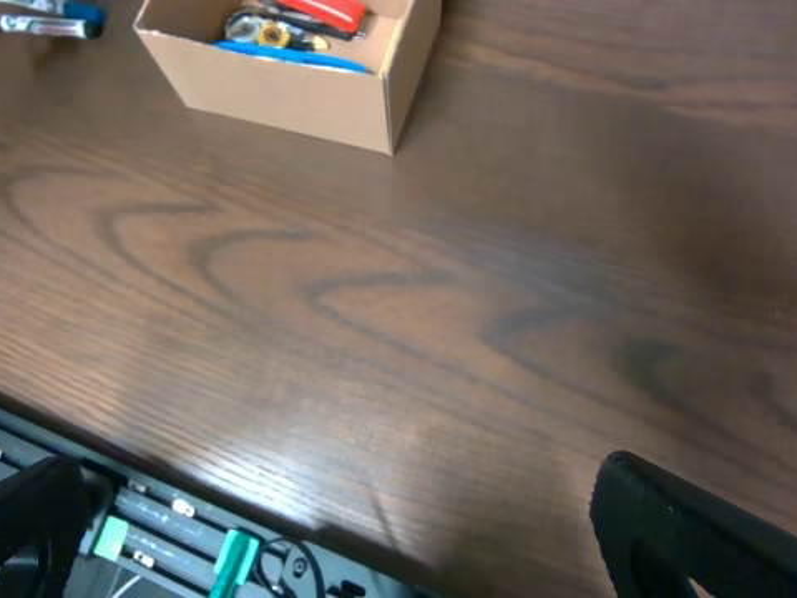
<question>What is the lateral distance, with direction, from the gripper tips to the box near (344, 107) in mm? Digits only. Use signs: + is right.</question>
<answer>5</answer>
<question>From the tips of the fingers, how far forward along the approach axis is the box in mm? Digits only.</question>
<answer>337</answer>
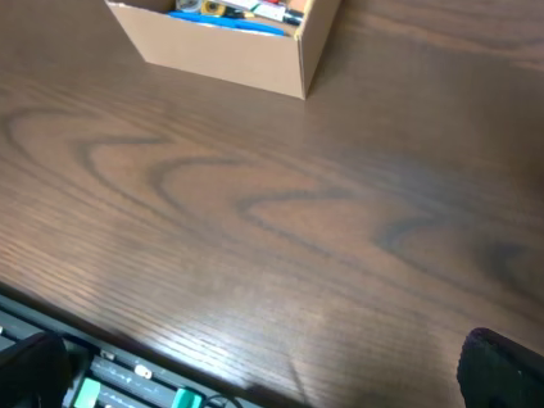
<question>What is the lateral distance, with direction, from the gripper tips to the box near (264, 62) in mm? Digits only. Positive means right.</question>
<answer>3</answer>
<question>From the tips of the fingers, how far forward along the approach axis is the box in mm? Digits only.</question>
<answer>339</answer>
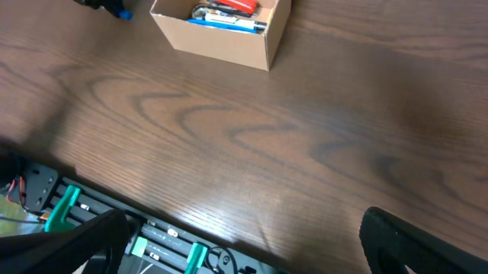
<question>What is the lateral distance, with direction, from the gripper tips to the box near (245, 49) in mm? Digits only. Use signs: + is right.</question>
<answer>3</answer>
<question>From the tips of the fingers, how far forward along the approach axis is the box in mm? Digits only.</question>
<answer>339</answer>
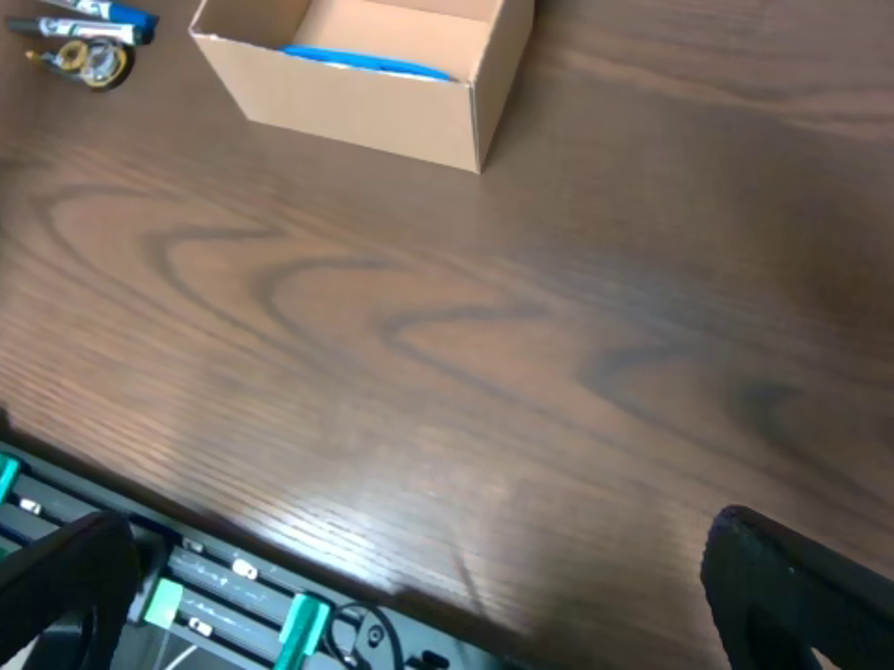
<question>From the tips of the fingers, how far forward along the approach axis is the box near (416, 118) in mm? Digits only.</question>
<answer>342</answer>
